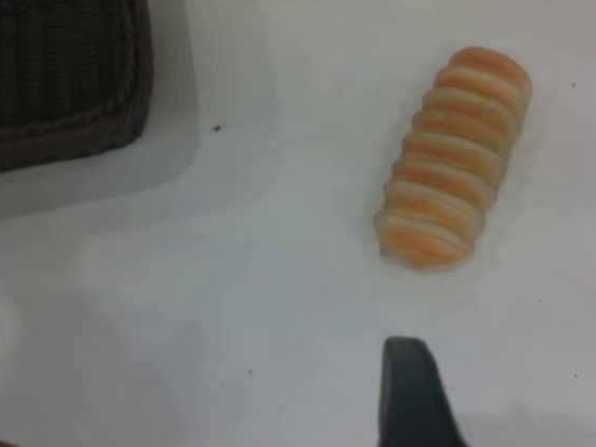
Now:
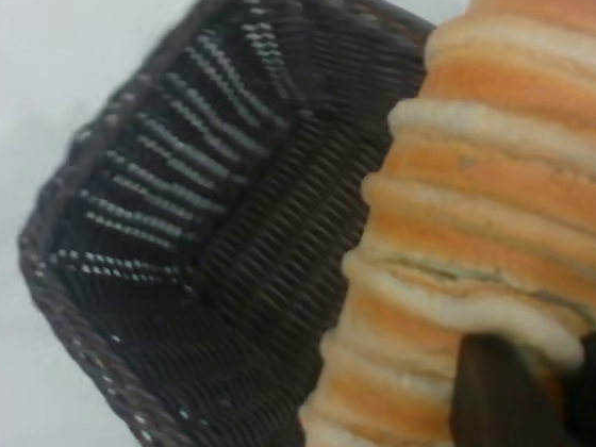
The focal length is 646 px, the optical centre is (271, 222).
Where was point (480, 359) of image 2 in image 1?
on the gripper
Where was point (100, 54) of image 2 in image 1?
out of view
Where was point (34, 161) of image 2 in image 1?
out of view
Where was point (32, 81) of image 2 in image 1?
out of view
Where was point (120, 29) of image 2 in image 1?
out of view
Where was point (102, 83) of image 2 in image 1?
out of view
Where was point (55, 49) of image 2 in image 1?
out of view
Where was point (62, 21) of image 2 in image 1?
out of view
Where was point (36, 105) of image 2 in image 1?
out of view
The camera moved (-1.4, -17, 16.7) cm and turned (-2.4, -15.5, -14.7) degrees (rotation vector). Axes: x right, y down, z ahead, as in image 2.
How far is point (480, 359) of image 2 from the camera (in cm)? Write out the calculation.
Same point in image 1: it moves with the camera, so can't triangulate
Estimated depth ≈ 11.3 cm
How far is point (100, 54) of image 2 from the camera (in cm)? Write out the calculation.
Same point in image 1: out of view, so can't triangulate
Estimated depth ≈ 45.7 cm
